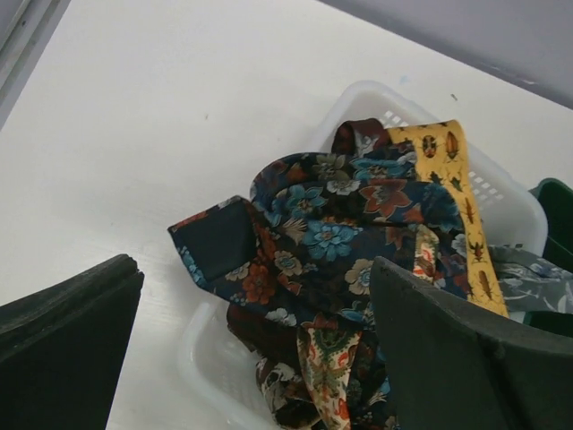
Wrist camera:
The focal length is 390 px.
Operator: Judging from the image, how far is pixel (289, 148) from pixel (10, 216) (inches)? Round it. Tell me briefly.
Robot: The estimated distance from pixel (10, 216) to pixel (289, 148) is 12 inches.
Operator: Tell me: pixel (289, 148) or pixel (342, 202), which is nearer the camera? Tell me briefly.
Robot: Of pixel (289, 148) and pixel (342, 202), the camera is closer to pixel (342, 202).
Operator: Pixel (243, 296) further away than pixel (10, 216)? Reply YES or NO.
Robot: NO
Operator: Give me the range from the camera to pixel (331, 339). Report lengths in inches. Round it. Tell me briefly.
Robot: Pixel (331, 339) lies at roughly 11 inches from the camera.
Operator: Find the distance between pixel (562, 92) and the camera. Report lengths in inches. Round it. Tell me briefly.
Robot: In this image, the depth of pixel (562, 92) is roughly 26 inches.
